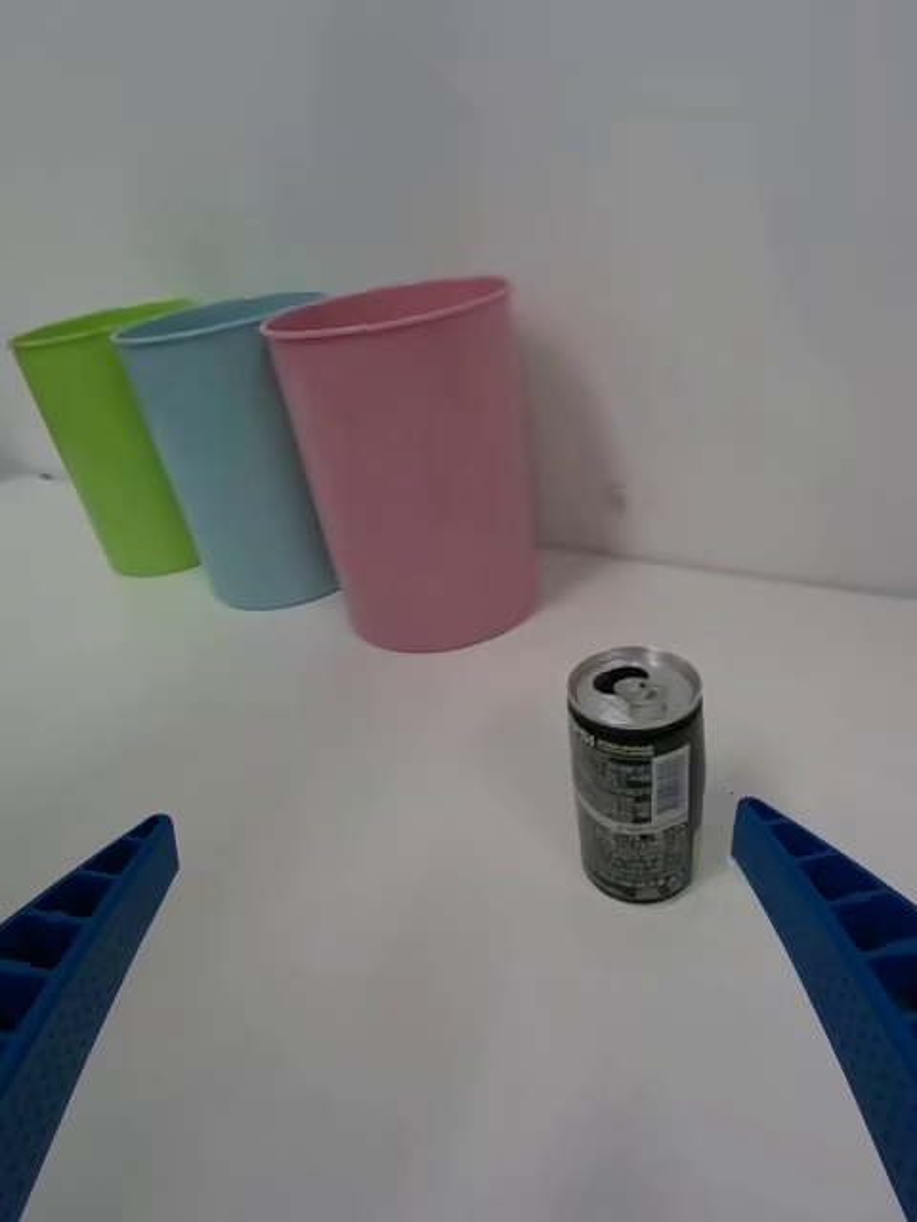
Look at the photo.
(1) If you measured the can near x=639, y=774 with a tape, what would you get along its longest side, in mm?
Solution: I'd guess 110 millimeters.
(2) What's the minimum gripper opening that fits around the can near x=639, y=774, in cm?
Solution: That'd be about 5.4 centimeters.
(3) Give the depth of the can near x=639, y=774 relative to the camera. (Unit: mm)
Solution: The depth is 286 millimeters.
